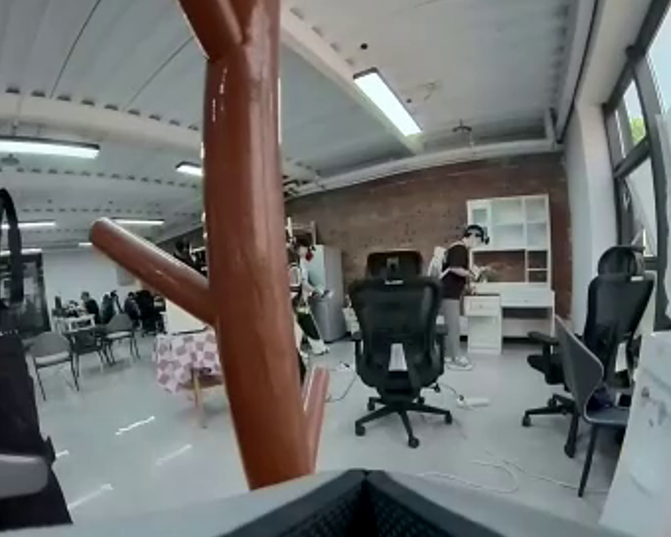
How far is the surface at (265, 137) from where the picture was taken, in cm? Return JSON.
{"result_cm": 11}
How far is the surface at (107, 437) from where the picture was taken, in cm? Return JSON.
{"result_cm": 185}
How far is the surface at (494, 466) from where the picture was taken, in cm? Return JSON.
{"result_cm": 119}
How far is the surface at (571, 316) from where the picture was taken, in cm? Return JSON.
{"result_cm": 298}
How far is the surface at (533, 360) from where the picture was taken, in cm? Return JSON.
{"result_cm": 154}
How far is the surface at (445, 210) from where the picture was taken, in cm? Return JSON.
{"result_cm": 391}
